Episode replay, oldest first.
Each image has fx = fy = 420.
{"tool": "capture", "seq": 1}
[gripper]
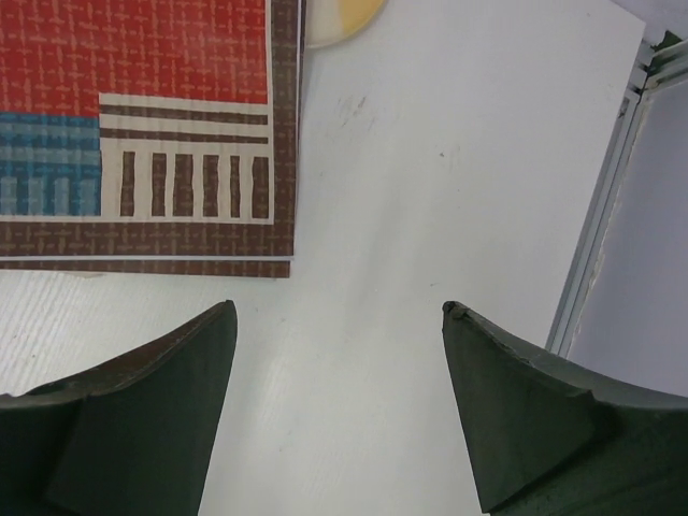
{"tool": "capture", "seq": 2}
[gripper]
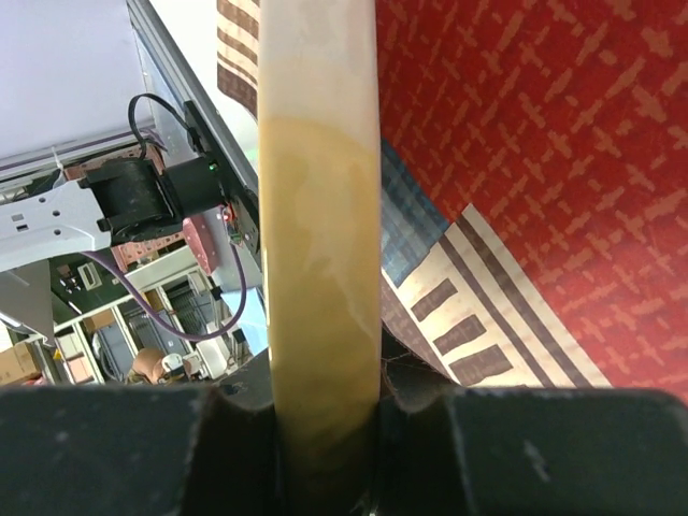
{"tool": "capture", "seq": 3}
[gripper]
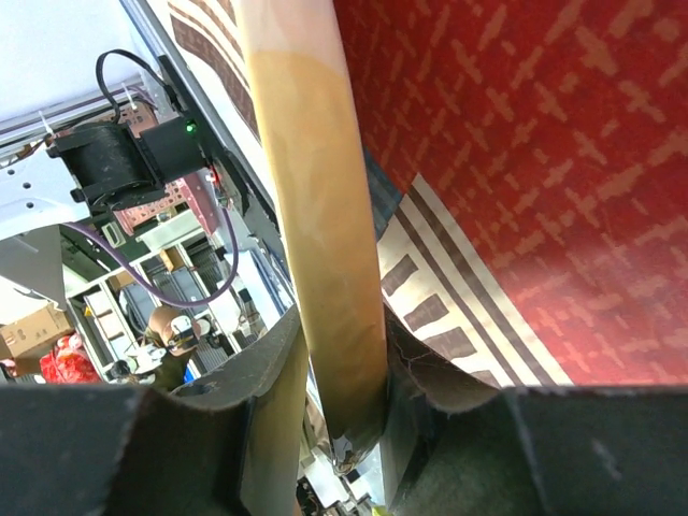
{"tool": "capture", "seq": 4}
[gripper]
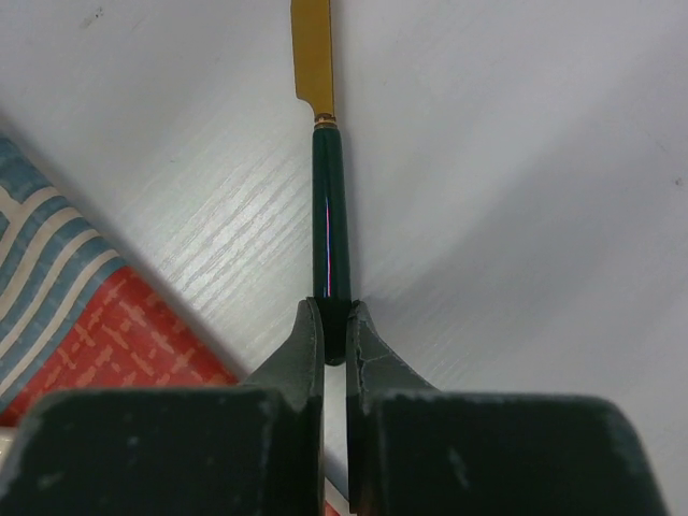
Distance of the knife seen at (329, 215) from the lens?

I'd say 141 mm.

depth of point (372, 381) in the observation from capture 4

It's about 78 mm away.

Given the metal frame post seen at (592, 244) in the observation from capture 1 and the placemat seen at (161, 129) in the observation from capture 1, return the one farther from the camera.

The farther one is the metal frame post.

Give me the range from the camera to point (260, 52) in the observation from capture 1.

366 mm, roughly.

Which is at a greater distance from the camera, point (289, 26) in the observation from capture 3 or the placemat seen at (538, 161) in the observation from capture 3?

The placemat seen at (538, 161) in the observation from capture 3 lies farther out.

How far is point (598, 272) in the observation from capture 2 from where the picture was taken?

About 146 mm.

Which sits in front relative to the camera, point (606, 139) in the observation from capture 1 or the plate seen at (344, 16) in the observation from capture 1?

That's the plate seen at (344, 16) in the observation from capture 1.

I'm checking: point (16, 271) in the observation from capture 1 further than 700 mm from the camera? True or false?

false

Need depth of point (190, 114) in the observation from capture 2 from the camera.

503 mm.

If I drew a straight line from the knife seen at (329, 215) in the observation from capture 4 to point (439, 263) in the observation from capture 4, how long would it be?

My estimate is 43 mm.

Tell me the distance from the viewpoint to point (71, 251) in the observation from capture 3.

It's roughly 3154 mm from the lens.

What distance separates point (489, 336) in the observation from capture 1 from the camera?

107 mm from the camera.

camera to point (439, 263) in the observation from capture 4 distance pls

Maybe 148 mm.

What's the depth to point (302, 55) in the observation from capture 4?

Its depth is about 142 mm.

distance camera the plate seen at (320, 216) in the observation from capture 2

63 mm, roughly.

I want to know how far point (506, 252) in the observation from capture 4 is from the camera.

Somewhere near 145 mm.

